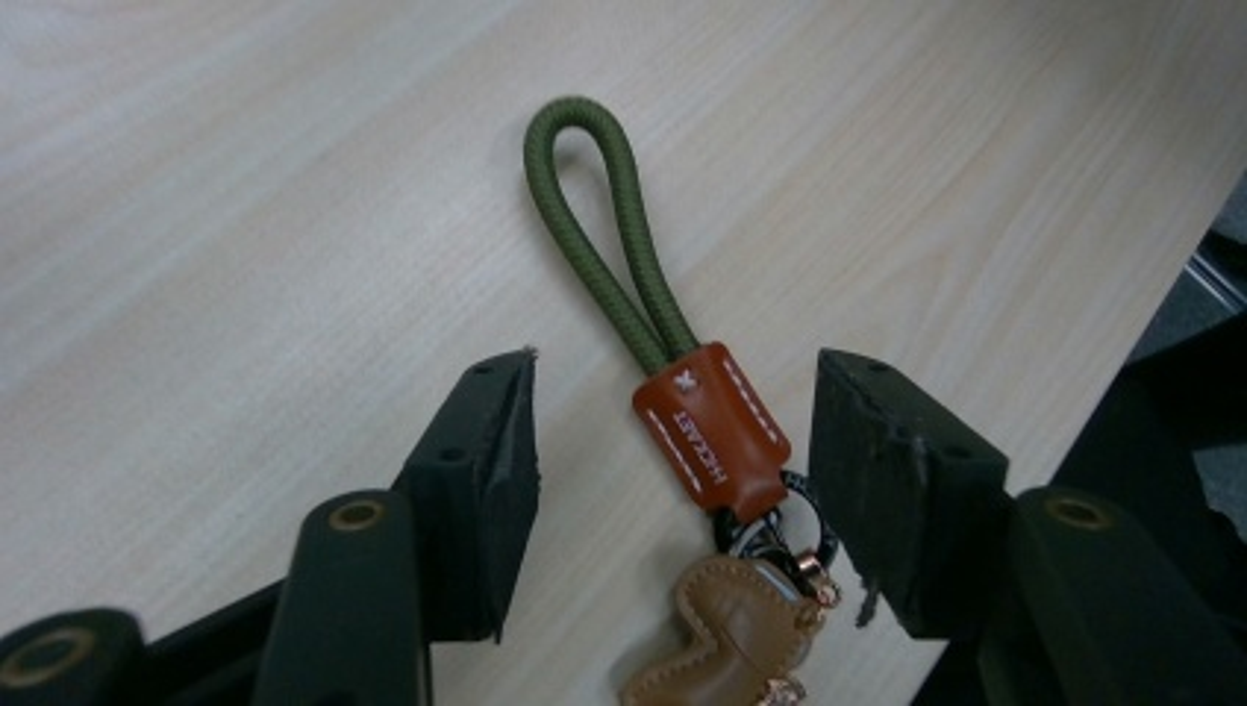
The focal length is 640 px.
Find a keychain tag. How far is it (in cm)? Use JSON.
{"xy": [707, 419], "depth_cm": 14.0}
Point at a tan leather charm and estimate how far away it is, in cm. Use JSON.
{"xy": [754, 622], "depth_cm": 13.5}
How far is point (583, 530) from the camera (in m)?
0.14
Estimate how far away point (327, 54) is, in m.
0.15
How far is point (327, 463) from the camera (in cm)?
13.5
